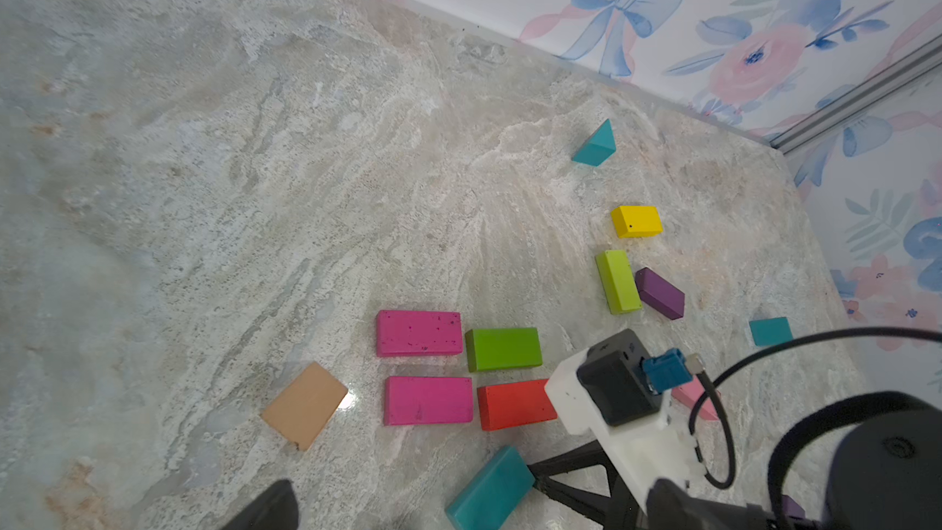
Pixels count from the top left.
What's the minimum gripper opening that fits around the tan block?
around 3 cm
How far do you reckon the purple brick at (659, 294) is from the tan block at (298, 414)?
around 35 cm
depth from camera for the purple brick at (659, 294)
around 39 cm
